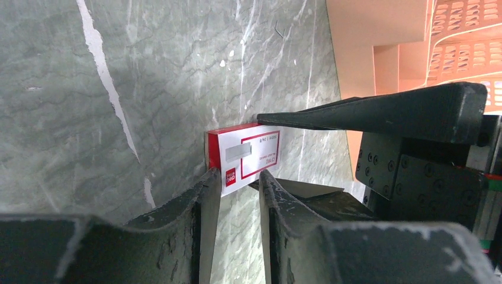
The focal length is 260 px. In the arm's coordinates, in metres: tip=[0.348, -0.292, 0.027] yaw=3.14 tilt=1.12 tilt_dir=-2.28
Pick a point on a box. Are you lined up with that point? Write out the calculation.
Box: pixel (243, 146)
Spot straight below the gripper: (227, 171)
Gap right in the image ≈ 0.012 m
Gap up in the image ≈ 0.014 m
Image right, in the arm's axes = (cos(yaw), sin(yaw)) = (cos(3.14), sin(3.14)) = (-1.000, 0.002)
Image up, in the arm's axes = (-sin(yaw), cos(yaw)) = (-0.002, -1.000)
Move = gap right × image right + gap up × image up = 0.012 × (-1.000, 0.002) + 0.014 × (-0.002, -1.000) = (-0.012, -0.014) m
Goal = tip + move = (0.348, -0.292) + (-0.012, -0.014) = (0.336, -0.306) m
Length of the move = √((-0.012)² + (-0.014)²) = 0.018 m
Lined up (within 0.02 m)? 0.018 < 0.02, so yes
